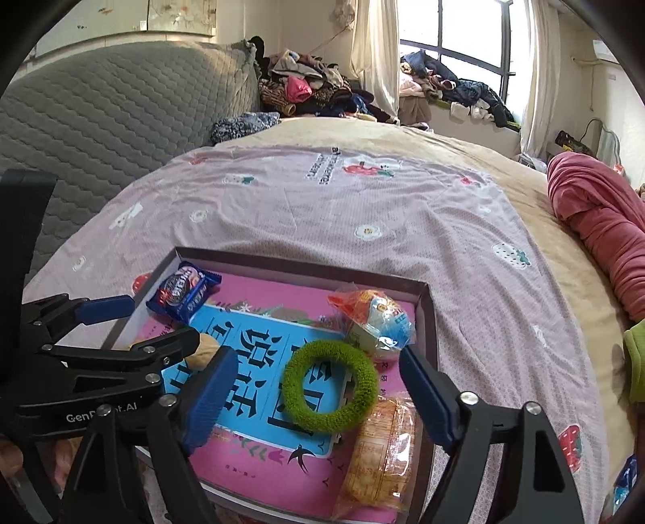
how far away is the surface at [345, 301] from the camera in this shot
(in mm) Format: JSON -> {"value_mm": 195}
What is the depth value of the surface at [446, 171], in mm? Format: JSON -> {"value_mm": 546}
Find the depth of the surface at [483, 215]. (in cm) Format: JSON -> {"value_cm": 37.9}
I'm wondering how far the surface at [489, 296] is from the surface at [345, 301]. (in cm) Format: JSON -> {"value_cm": 19.3}
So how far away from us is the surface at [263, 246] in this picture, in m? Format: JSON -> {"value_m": 0.301}
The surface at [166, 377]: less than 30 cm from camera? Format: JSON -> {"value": true}
